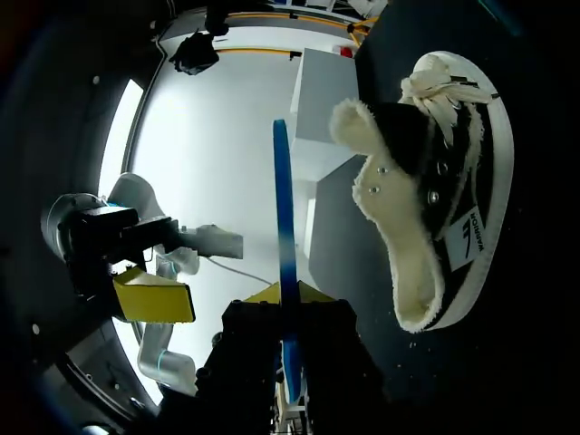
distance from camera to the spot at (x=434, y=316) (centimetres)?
Around 9.7 centimetres.

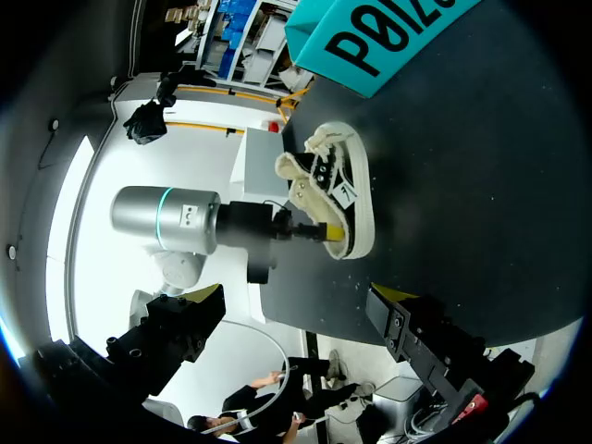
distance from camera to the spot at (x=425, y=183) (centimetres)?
Around 20.7 centimetres.

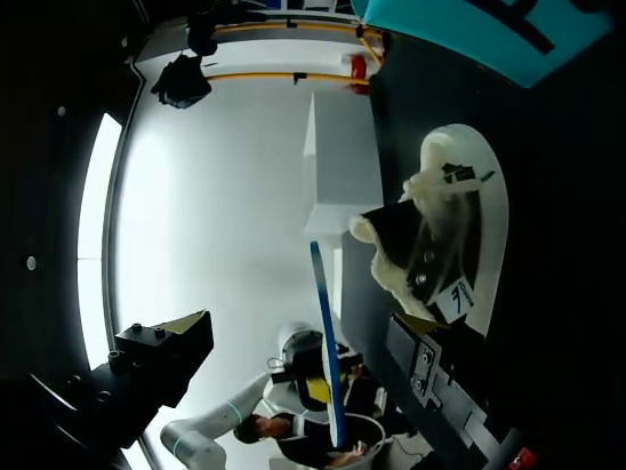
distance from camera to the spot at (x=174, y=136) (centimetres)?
Around 169.4 centimetres.

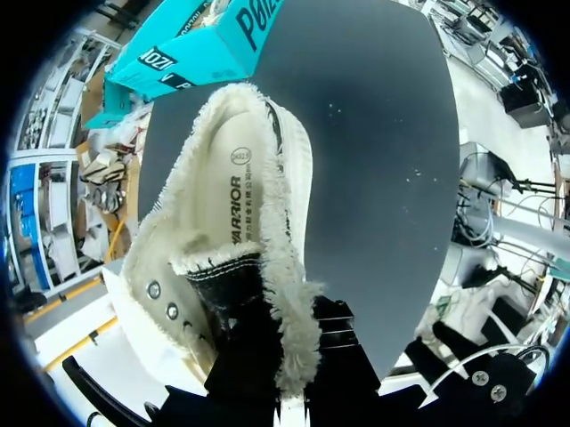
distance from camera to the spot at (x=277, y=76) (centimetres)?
Around 26.6 centimetres.

